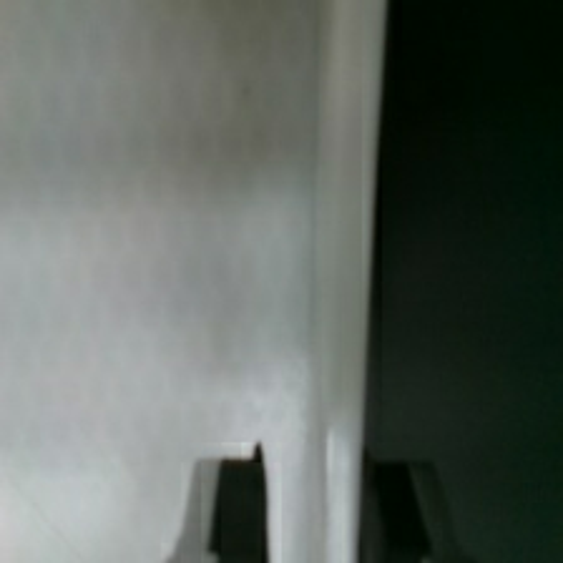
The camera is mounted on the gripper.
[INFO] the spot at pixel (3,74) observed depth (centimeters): 11.4
